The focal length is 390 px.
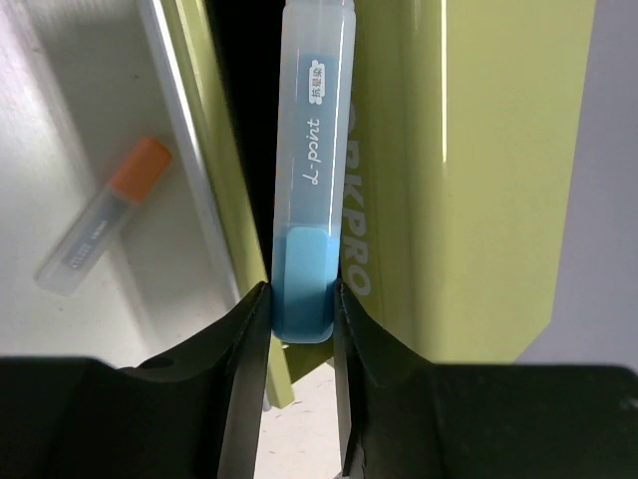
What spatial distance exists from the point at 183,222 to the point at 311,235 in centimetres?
19.9

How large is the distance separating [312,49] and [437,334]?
134mm

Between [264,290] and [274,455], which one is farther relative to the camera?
[274,455]

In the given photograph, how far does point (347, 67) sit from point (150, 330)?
262 millimetres

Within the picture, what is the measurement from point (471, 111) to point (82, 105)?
9.03 inches

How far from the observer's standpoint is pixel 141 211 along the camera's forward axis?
0.921ft

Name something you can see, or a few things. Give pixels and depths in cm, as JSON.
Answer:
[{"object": "light blue marker", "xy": [311, 150], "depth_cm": 13.0}]

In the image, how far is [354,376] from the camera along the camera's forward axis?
2.47 inches

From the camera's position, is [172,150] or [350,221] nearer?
[350,221]

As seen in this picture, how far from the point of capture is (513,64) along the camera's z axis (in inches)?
6.49

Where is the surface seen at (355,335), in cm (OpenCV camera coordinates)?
(0.8, 2.1, 9.1)

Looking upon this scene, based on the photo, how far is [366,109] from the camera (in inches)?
6.28

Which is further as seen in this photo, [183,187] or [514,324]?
[183,187]

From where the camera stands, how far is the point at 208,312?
33.8 cm

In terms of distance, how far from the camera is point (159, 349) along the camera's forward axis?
31.7 centimetres

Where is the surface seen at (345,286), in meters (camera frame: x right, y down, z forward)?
(0.009, 0.014, 0.136)

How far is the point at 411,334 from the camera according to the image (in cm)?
19.0

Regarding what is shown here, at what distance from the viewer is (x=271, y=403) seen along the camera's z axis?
22.1 centimetres
